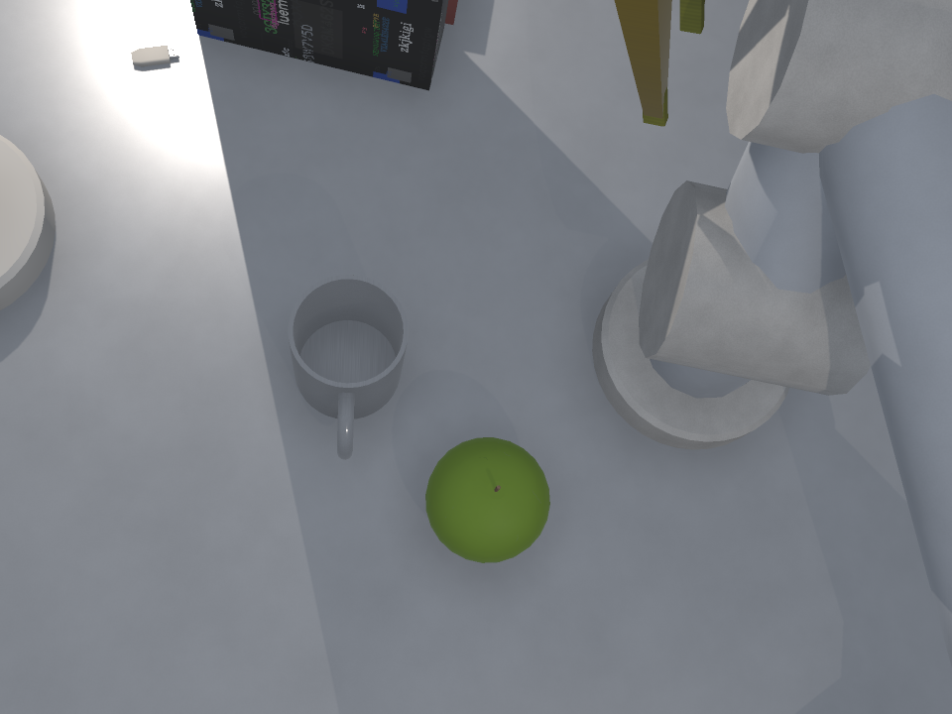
[request] Distance of point <280, 401> from camera < 29 cm? True or false?
[reply] false
[request] Tell me how far it is between point <74, 403> and the plug located at <154, 56>. (Unit: centimeters)
[reply] ~26.9 cm
[request] Less than 120 cm between the lens and the plug located at <154, 56>? True or false?
[reply] true
[request] Quick one: depth of point <472, 308> (centimeters)?
[reply] ~72.9 cm
